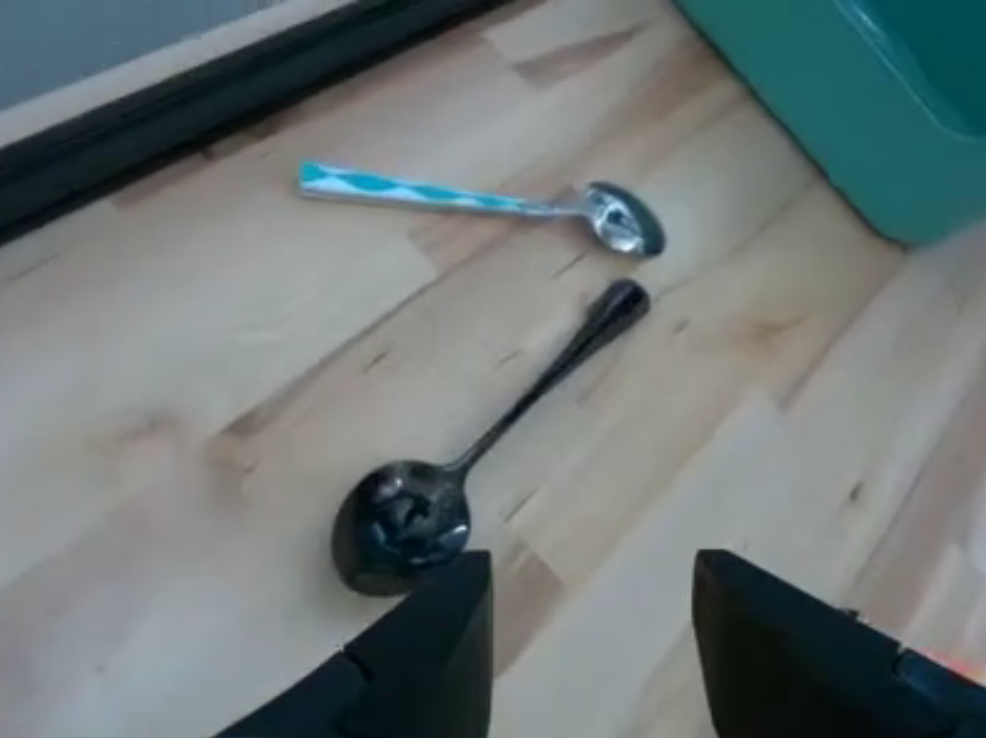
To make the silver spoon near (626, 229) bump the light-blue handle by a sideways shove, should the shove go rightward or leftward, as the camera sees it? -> leftward
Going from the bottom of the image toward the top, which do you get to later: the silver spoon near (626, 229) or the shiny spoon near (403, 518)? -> the silver spoon
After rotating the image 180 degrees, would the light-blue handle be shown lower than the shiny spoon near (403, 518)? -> yes
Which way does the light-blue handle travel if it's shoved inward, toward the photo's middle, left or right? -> right
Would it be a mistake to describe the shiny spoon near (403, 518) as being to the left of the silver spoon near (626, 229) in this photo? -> no
